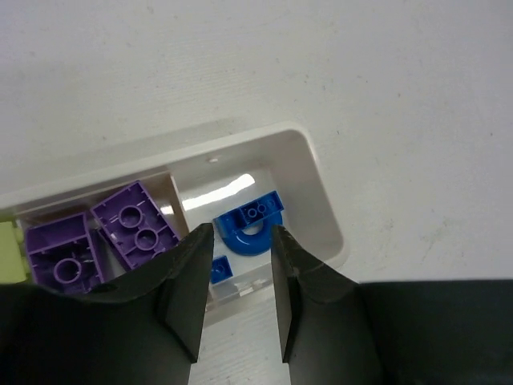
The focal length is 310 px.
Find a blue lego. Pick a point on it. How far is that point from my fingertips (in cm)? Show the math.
Where the fingertips would meet: at (246, 231), depth ≈ 14.9 cm
Blue lego: at (221, 270), depth ≈ 22.0 cm
Forward = object depth − fingertip depth = 22.0 − 14.9 = 7.1 cm
Right of the fingertips ≈ -2.0 cm
Down from the fingertips ≈ 3.5 cm
Distance = √(forward² + right² + down²) = √(7.1² + (-2.0)² + 3.5²) = 8.2 cm
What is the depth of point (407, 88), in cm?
32.0
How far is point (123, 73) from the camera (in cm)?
24.0
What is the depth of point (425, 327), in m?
0.03
